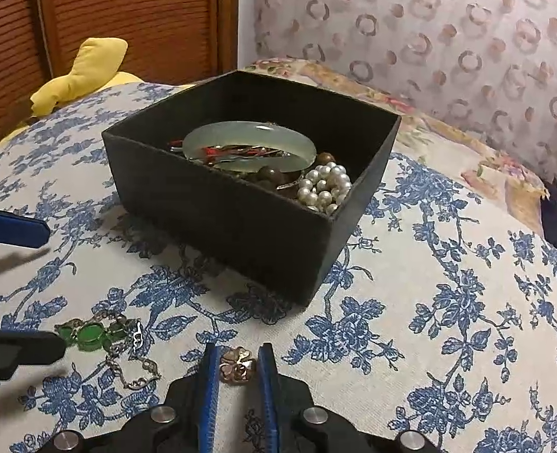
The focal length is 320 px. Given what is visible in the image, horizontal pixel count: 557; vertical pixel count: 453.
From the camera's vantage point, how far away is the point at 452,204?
0.727 feet

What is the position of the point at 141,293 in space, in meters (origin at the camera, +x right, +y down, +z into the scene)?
(-0.067, 0.032, 0.142)

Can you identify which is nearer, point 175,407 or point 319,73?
point 175,407

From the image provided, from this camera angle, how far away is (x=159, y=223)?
0.551 feet

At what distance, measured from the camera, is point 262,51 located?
6.738ft

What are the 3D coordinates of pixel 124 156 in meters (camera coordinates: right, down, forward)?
(-0.076, -0.038, 0.145)

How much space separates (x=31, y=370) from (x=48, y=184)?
6.30 inches

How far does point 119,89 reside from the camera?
36.3cm

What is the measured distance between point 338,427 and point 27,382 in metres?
0.137

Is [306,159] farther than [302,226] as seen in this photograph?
Yes

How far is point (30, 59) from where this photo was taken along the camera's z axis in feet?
1.860

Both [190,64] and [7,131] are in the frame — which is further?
[190,64]

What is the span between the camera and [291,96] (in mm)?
216

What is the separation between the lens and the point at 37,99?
17.09 inches

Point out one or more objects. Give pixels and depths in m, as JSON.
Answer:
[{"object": "black box", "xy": [240, 218], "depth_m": 0.128}, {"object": "gold clover charm", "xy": [238, 367], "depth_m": 0.118}]

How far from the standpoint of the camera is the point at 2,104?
0.549 metres

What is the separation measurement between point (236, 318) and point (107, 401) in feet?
0.225

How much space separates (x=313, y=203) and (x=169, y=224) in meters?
0.078
